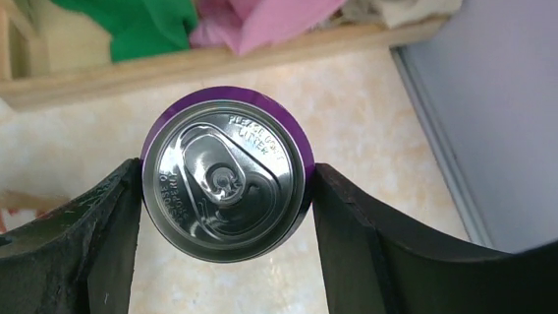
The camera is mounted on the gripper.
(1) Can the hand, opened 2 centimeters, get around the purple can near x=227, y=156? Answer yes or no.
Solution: No.
